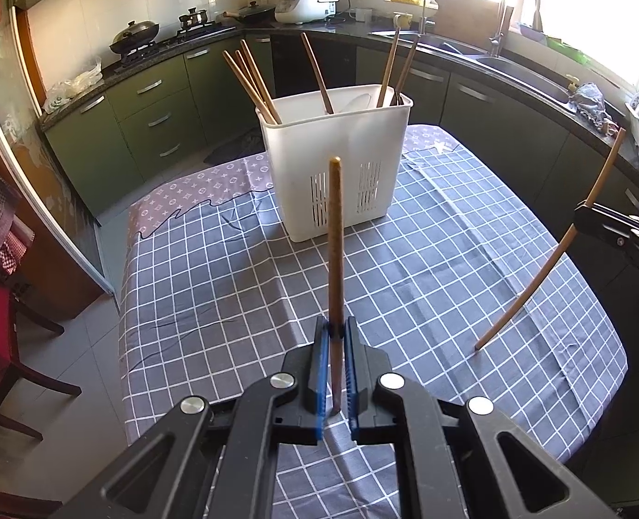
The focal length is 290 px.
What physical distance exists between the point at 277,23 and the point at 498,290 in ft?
5.57

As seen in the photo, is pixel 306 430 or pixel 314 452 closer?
pixel 306 430

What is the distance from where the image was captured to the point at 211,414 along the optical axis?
67 mm

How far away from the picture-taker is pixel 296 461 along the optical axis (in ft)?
0.66

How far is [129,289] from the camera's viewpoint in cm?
31.1

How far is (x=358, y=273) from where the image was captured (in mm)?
311

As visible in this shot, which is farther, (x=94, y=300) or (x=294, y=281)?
(x=94, y=300)

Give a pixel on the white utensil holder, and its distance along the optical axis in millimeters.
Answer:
(297, 157), 240 millimeters

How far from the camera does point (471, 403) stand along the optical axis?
0.206 feet

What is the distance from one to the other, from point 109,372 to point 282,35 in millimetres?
1745

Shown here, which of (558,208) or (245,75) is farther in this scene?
(558,208)

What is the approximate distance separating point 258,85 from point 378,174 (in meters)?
0.16

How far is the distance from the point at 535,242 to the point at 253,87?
40.8 centimetres

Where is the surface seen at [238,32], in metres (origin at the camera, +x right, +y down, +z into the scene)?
(-0.495, -1.319, 1.227)

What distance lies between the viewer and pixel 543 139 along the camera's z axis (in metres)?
0.56

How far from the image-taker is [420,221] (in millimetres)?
353

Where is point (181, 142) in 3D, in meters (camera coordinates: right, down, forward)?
(-0.867, -0.717, 1.519)

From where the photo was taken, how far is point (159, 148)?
143.3 centimetres
